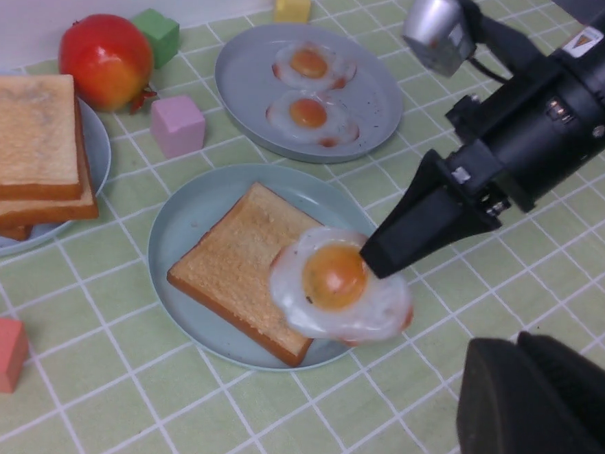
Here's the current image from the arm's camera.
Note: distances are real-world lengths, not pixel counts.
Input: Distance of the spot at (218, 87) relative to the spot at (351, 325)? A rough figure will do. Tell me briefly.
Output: Estimated: 322 mm.
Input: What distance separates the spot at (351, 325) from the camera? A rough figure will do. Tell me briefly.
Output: Roughly 379 mm.
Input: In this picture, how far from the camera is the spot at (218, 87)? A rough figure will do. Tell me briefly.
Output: Close to 607 mm.
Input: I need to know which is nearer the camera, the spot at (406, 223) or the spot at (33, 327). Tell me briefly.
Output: The spot at (406, 223), I think.
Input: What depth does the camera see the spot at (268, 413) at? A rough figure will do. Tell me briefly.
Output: That's 429 mm.
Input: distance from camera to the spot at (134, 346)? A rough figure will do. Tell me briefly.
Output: The depth is 434 mm.
